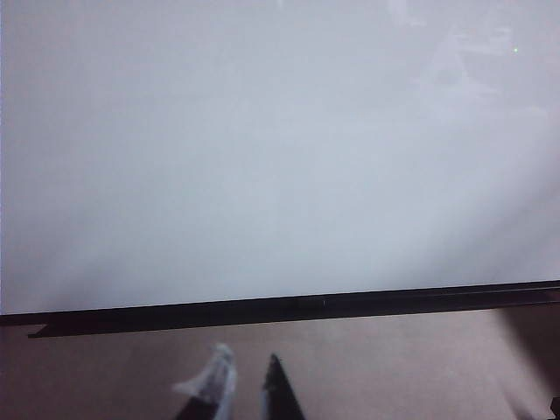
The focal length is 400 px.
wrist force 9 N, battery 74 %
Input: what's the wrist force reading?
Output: It's 9 N
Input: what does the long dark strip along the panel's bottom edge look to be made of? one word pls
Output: Metal
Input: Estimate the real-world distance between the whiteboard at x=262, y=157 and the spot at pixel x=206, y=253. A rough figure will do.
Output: 5 inches
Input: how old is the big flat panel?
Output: Can't tell its age from a photo.
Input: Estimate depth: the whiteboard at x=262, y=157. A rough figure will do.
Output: 15 inches
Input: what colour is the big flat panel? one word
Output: White
